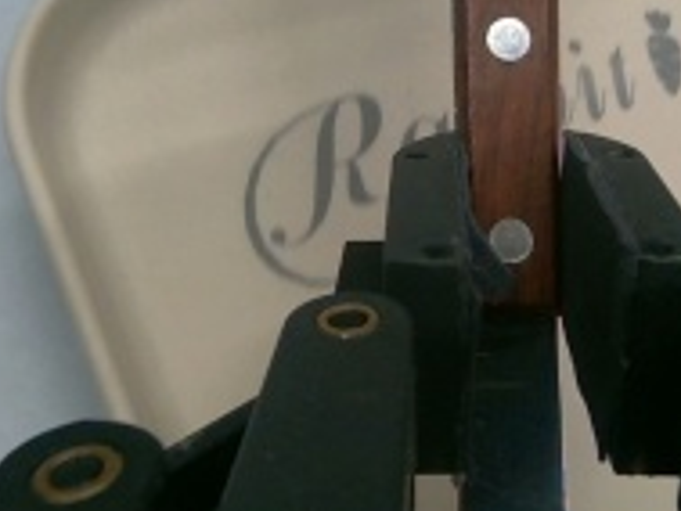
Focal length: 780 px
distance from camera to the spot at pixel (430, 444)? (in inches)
Depth: 3.1 inches.

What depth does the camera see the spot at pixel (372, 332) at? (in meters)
That's 0.072 meters.

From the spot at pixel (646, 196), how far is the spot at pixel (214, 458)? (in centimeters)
approx 5.2 centimeters

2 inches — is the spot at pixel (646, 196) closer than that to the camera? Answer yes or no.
No

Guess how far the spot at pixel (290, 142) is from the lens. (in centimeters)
Roughly 13.9 centimeters.

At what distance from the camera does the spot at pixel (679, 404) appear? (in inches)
3.0 inches from the camera.

